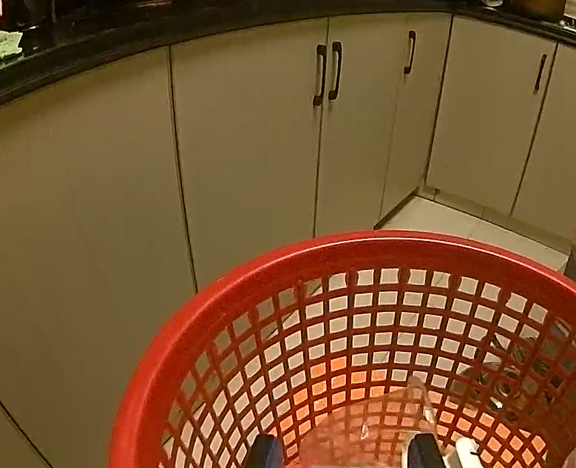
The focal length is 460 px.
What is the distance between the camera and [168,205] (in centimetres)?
67.1

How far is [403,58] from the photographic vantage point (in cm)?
116.5

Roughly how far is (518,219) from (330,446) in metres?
1.540

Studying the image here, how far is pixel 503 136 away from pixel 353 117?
2.215 ft

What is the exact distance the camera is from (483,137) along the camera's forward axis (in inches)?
57.67

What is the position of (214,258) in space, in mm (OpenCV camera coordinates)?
(-133, 41, 811)

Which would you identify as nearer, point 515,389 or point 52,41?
point 515,389

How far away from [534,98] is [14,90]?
141.9 centimetres

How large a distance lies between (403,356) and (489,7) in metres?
1.825

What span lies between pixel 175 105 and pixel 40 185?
0.729 feet

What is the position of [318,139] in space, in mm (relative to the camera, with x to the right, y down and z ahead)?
(61, -205, 964)

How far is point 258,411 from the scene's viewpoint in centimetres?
20.3

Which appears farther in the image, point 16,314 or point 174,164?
point 174,164

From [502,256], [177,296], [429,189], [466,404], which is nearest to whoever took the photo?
[502,256]

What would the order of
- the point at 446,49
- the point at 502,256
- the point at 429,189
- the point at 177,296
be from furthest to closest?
the point at 429,189, the point at 446,49, the point at 177,296, the point at 502,256

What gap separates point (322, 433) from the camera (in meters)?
0.213

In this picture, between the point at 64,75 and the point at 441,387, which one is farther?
the point at 64,75

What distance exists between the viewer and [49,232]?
1.652 feet

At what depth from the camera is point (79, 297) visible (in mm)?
570

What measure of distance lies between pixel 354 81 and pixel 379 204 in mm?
500

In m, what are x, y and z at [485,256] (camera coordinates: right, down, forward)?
(0.090, 0.008, 0.194)

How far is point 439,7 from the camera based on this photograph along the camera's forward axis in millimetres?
1229

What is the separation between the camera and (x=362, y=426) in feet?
0.691
